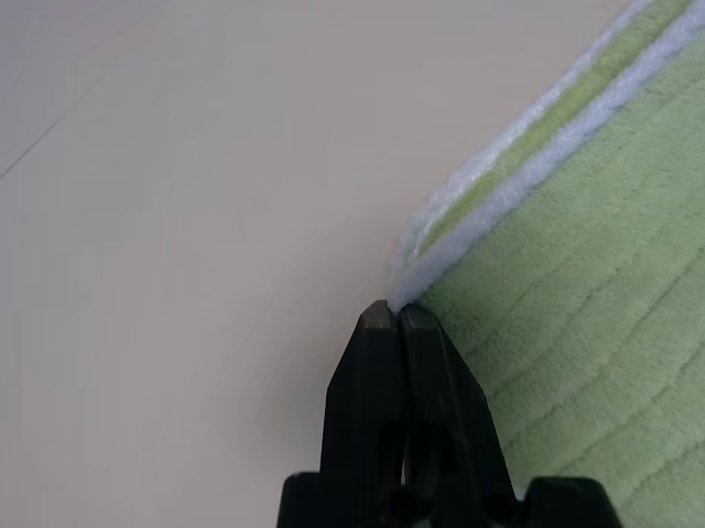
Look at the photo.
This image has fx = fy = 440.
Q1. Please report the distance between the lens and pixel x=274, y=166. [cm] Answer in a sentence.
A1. The z-distance from the camera to pixel x=274, y=166 is 23.6 cm.

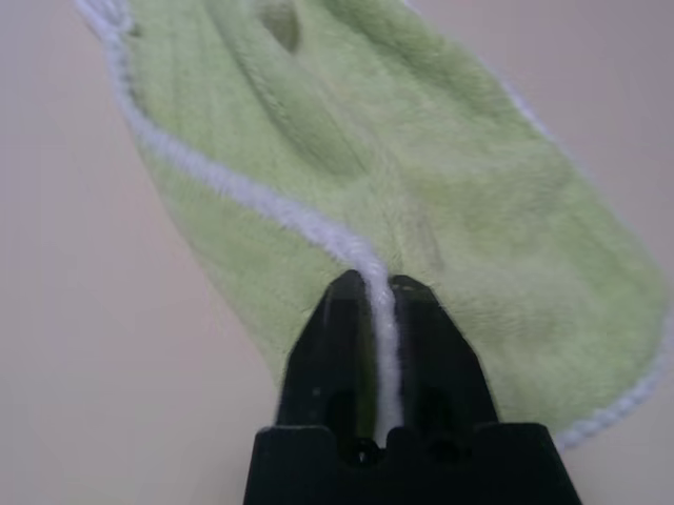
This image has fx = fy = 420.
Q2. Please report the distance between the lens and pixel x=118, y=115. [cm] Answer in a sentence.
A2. The z-distance from the camera to pixel x=118, y=115 is 17.6 cm.

